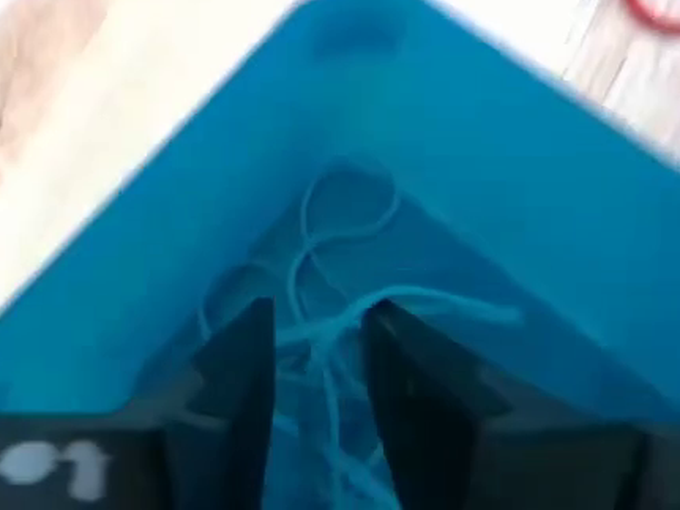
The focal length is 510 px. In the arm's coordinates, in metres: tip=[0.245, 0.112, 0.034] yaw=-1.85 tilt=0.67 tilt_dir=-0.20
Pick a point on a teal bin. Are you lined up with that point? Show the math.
Teal bin: pixel (600, 243)
Where the gripper would land if lowered vertically: (320, 339)
Gap right in the picture ≈ 0.064 m
Gap up in the picture ≈ 0.017 m
Picture right, in the arm's axes = (cos(yaw), sin(yaw)) = (cos(-1.85), sin(-1.85)) = (-0.276, -0.961)
Picture up, in the arm's axes = (-sin(yaw), cos(yaw)) = (0.961, -0.276)
Move = gap right × picture right + gap up × picture up = 0.064 × (-0.276, -0.961) + 0.017 × (0.961, -0.276) = (-0.001, -0.066) m
Target = tip + move = (0.245, 0.112) + (-0.001, -0.066) = (0.244, 0.046) m
Distance to move = √((-0.001)² + (-0.066)²) = 0.066 m
Lined up (within 0.02 m)? 0.066 ≥ 0.02, so no
